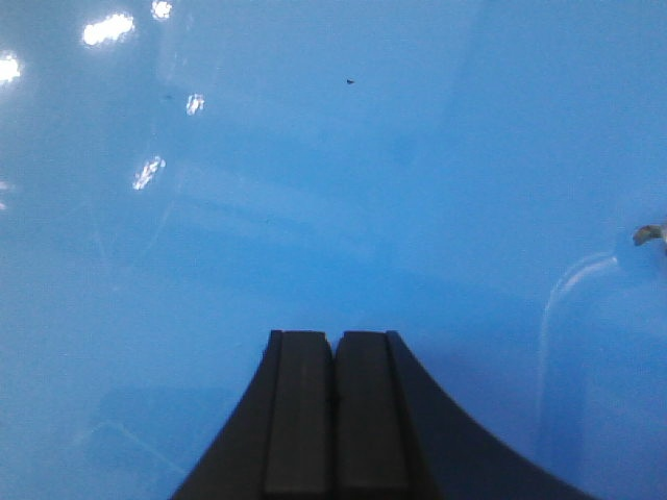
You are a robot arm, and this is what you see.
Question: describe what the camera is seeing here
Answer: A shiny blue surface with bright reflections at the upper left, a few faint scratches and a small dark speck, a brownish bit at the right edge, and the dark gripper fingers at the bottom.

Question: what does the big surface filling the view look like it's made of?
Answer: It looks like smooth, glossy plastic or painted metal.

Question: I'm checking: the spot at pixel [139, 228] further than 5 inches from the camera?
Answer: Yes.

Question: Please report the distance between the lens and the spot at [313, 156]. Use inches. Leave out the unit.
Answer: 6.8

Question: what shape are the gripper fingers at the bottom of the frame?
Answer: They look like two dark blocky fingers side by side, flat at the tips and flaring wider toward the bottom edge.

